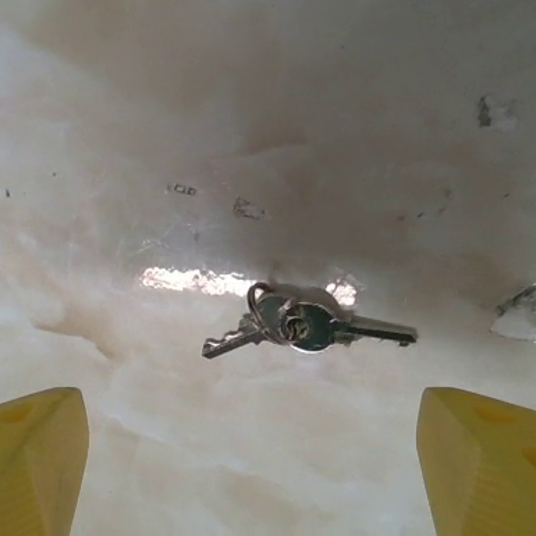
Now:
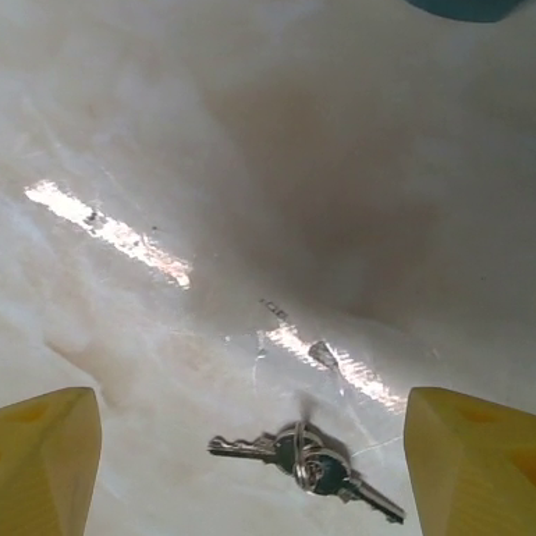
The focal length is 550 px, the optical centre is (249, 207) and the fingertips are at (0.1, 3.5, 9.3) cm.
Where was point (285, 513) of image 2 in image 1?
[308, 386]
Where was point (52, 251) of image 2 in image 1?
out of view
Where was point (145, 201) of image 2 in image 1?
[35, 155]
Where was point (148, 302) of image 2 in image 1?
[86, 244]
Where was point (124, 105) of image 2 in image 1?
out of view
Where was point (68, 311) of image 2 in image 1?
[35, 287]
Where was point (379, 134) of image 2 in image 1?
out of view
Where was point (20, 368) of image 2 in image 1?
[28, 359]
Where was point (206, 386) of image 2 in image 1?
[171, 296]
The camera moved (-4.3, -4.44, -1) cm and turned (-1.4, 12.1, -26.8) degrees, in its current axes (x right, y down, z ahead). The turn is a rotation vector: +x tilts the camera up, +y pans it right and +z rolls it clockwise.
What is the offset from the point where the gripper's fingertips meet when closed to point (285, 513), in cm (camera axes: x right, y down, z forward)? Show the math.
In image 1: (308, 386)
Lens distortion: small
Without the rotation = (308, 386) rotated by (1.4, -12.1, 26.8) degrees = (111, 355)
Shift in x = 111 - 285 = -174 px
Pixels from centre = 111 - 249 = -138 px
Depth = (focal length · move right - pixels from centre · move ahead) / shift = (550 · (-4.3) - (-138) · (-1)) / (-174) = (-2365 - 138) / (-174) = -2503 / (-174) = 14.4 cm
Right of the camera = (x - centre x) · depth / focal length = (285 - 249) · 14.4 / 550 = 0.9 cm
Down from the camera = (y - centre y) · depth / focal length = (513 - 207) · 14.4 / 550 = 8.0 cm
Offset = (right, down, depth) - fingertips = (0.9, 8.0, 14.4) - (0.1, 3.5, 9.3) = (0.8, 4.5, 5.1) cm
If I closed now, would that point be between the fingertips? no
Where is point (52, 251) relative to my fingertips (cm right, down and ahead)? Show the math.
In image 1: out of view, so can't triangulate
Depth ≈ 14.2 cm
Right of the camera = (x - centre x) · depth / focal length = (52 - 249) · 14.2 / 550 = -5.1 cm
Down from the camera = (y - centre y) · depth / focal length = (251 - 207) · 14.2 / 550 = 1.1 cm
Offset = (right, down, depth) - fingertips = (-5.1, 1.1, 14.2) - (0.1, 3.5, 9.3) = (-5.2, -2.4, 4.9) cm
If I closed now, would that point be between the fingertips? no
